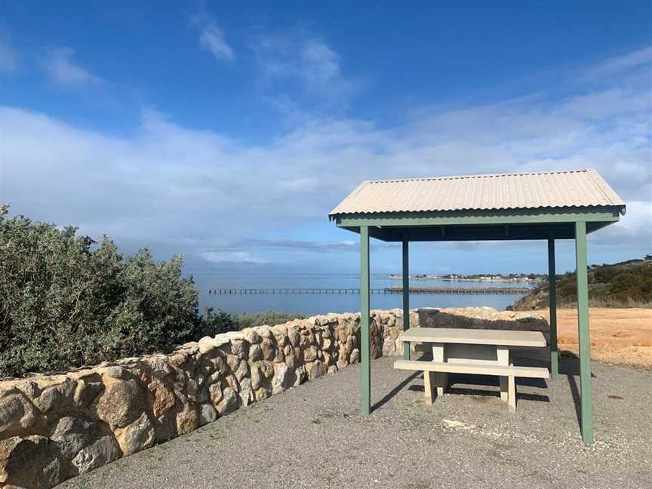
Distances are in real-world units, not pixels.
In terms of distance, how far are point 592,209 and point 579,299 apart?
36.2 inches

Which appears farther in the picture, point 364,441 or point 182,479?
point 364,441

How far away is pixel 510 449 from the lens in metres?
4.36

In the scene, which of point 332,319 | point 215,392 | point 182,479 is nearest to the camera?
point 182,479

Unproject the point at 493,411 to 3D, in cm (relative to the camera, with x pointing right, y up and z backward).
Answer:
(199, -198, -554)

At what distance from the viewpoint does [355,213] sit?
221 inches

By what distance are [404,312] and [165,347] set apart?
454 cm

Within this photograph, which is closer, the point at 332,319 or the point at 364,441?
the point at 364,441

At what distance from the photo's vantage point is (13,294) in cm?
475

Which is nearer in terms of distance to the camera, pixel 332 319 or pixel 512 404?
pixel 512 404

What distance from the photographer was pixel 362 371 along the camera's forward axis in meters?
5.48

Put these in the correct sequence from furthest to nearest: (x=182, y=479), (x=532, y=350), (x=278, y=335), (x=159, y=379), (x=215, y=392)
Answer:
(x=532, y=350), (x=278, y=335), (x=215, y=392), (x=159, y=379), (x=182, y=479)

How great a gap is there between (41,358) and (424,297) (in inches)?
1952

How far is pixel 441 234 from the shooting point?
8.09 meters

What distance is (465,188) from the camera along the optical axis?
19.9ft

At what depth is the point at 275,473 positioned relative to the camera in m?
3.86

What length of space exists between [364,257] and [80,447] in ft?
11.1

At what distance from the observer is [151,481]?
3.67 metres

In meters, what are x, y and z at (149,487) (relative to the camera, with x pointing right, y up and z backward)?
(-1.35, -1.86, -3.59)

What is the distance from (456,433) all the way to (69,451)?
3545 millimetres

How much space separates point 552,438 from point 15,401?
186 inches

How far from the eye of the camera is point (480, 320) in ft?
32.8

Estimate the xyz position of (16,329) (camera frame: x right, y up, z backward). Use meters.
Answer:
(-2.98, -0.82, -4.51)
